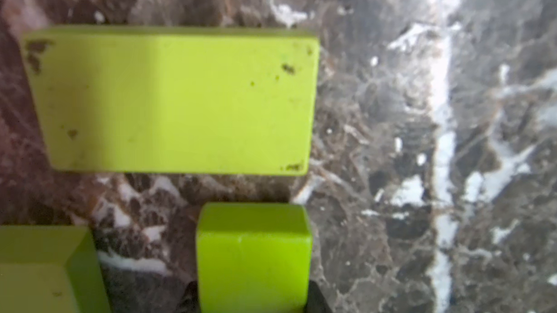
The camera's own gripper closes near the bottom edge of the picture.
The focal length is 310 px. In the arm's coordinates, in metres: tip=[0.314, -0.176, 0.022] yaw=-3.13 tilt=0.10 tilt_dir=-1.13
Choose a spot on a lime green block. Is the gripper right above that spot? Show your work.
Lime green block: at (251, 285)
Spot straight below the gripper: (254, 296)
Offset right in the image ~ 0.000 m
Offset up in the image ~ 0.018 m
Image right, in the arm's axes = (cos(yaw), sin(yaw)) = (cos(-3.13), sin(-3.13)) = (-1.000, -0.012)
Image up, in the arm's axes = (-sin(yaw), cos(yaw)) = (0.012, -1.000)
Move = offset right * image right + offset up * image up = 0.000 * (-1.000, -0.012) + 0.018 * (0.012, -1.000) = (0.000, -0.018) m
Goal = tip + move = (0.314, -0.176) + (0.000, -0.018) = (0.314, -0.194) m
Distance to move = sqrt(0.000**2 + (-0.018)**2) = 0.018 m
Lined up (within 0.02 m)? 0.018 < 0.02, so yes
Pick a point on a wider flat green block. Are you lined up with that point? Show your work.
Wider flat green block: at (171, 98)
Spot straight below the gripper: (254, 296)
Offset right in the image ~ -0.016 m
Offset up in the image ~ 0.063 m
Image right, in the arm's axes = (cos(yaw), sin(yaw)) = (cos(-3.13), sin(-3.13)) = (-1.000, -0.012)
Image up, in the arm's axes = (-sin(yaw), cos(yaw)) = (0.012, -1.000)
Move = offset right * image right + offset up * image up = -0.016 * (-1.000, -0.012) + 0.063 * (0.012, -1.000) = (0.017, -0.063) m
Goal = tip + move = (0.314, -0.176) + (0.017, -0.063) = (0.331, -0.239) m
Distance to move = sqrt(0.017**2 + (-0.063)**2) = 0.065 m
Lined up (within 0.02 m)? 0.065 >= 0.02, so no
